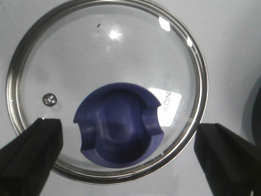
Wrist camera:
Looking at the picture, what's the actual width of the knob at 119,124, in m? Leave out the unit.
0.051

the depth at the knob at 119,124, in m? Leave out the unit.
0.134

